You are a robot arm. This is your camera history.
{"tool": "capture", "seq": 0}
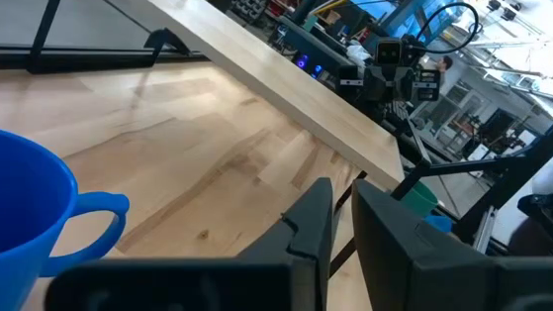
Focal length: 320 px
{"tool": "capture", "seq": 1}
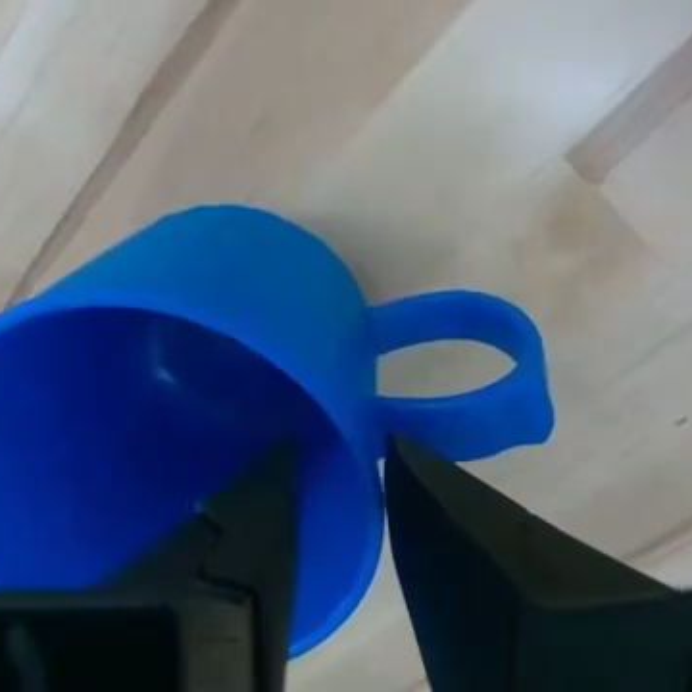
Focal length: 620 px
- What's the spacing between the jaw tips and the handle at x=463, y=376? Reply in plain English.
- Straight-line range from the fingertips to the handle at x=463, y=376: 8.8 centimetres.
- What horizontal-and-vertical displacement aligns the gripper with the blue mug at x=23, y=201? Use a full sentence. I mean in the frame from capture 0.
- For a straight-on approach to the blue mug at x=23, y=201, shift the end effector 17.4 centimetres to the left and 4.0 centimetres down.
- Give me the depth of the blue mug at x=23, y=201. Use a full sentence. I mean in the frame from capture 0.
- Looking through the camera, the blue mug at x=23, y=201 is about 17.8 centimetres away.
